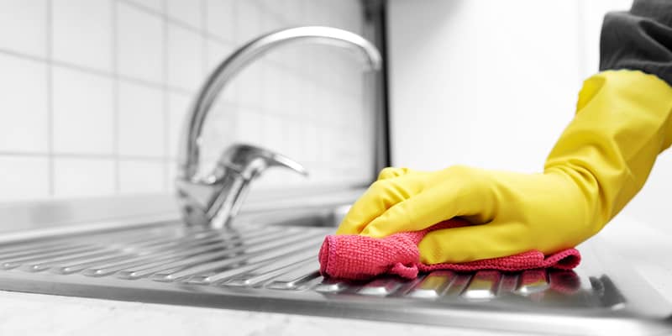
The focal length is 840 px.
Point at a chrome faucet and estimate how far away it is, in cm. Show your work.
Position in the image: (241, 158)
Edge pixels: (182, 215), (315, 27)
Span in the image = √((315 - 182)² + (215 - 27)²) = 230 px
Physical span ≈ 28.8 cm
Depth = focal length × physical span / span in the image = 840 × 28.8 / 230 = 105.2 cm
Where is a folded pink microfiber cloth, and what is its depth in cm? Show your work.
Position in the image: (407, 257)
Edge pixels: (319, 254), (579, 259)
Span in the image = √((579 - 319)² + (259 - 254)²) = 260 px
Physical span ≈ 20.3 cm
Depth = focal length × physical span / span in the image = 840 × 20.3 / 260 = 65.6 cm
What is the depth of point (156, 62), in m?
1.163
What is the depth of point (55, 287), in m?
0.667
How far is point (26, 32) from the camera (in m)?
0.954
